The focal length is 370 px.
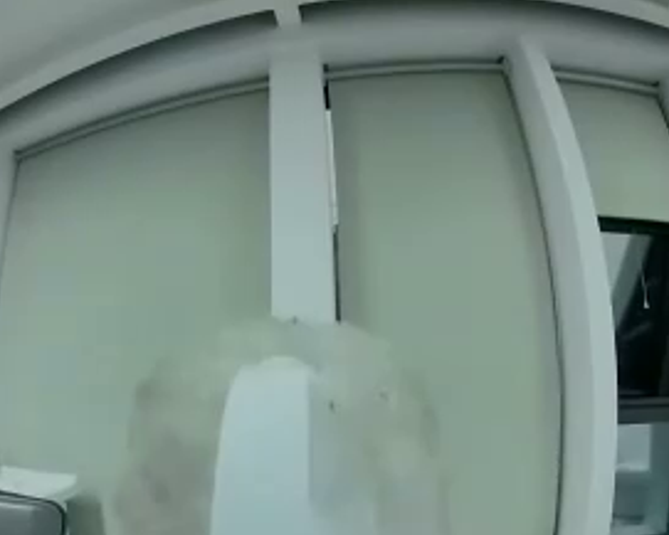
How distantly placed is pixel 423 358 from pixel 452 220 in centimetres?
52.5

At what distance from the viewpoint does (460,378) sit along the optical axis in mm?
1228

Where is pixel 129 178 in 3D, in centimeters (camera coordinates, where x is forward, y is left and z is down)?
(160.8, 91.9, -45.2)

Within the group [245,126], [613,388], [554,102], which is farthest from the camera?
[245,126]

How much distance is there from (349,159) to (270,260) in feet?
1.69

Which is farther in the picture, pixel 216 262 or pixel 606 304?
pixel 216 262

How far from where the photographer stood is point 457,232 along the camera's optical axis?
1.40 metres

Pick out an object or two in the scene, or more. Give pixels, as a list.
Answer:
- duster [265,491]

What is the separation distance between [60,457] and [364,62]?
221.2cm

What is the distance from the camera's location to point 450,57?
1666mm

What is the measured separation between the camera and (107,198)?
1.59 metres

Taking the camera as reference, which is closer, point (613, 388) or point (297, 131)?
point (613, 388)

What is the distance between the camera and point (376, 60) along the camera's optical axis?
5.503ft

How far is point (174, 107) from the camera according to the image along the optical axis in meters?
1.70

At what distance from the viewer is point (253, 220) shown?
147.2cm

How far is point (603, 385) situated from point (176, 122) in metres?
1.99

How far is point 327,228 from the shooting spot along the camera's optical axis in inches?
51.31

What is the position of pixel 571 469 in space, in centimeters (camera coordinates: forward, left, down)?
(104.7, -82.8, 61.9)
